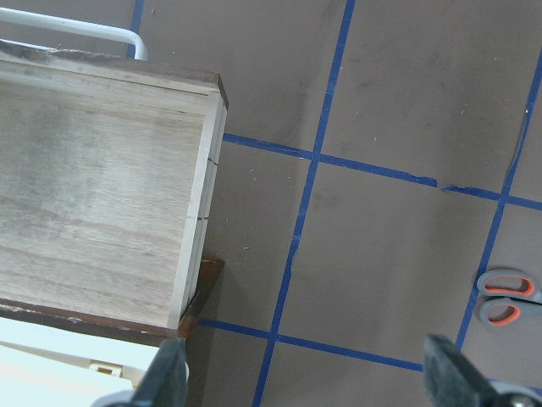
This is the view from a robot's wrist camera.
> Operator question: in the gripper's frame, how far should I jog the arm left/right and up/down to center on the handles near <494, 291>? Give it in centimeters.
26.3 centimeters right, then 8.5 centimeters down
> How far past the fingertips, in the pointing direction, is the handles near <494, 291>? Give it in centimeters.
32.8 centimeters
